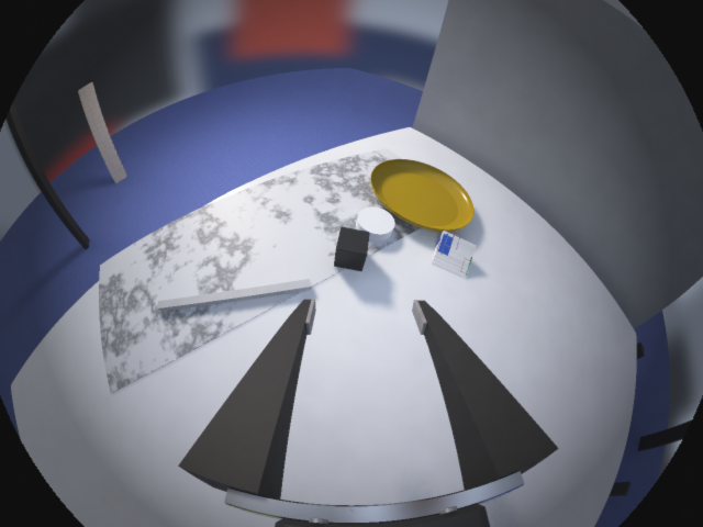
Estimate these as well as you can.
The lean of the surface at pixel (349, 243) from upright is 90 deg.
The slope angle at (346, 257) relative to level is 89 deg.
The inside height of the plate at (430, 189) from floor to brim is 0.018 meters.
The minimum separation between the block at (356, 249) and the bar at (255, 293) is 0.036 meters.
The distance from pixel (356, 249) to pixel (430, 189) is 0.236 meters.
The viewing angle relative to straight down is 35 deg.
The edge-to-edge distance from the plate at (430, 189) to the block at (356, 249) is 0.071 meters.
